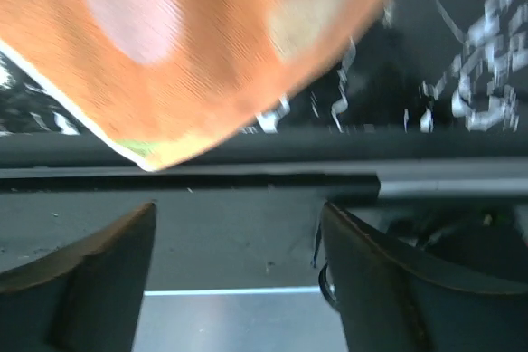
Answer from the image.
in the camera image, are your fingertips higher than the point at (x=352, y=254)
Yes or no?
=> yes
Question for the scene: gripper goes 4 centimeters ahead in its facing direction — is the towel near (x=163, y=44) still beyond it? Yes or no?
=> yes
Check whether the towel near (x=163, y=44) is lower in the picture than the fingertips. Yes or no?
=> no
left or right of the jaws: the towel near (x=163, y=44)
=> left
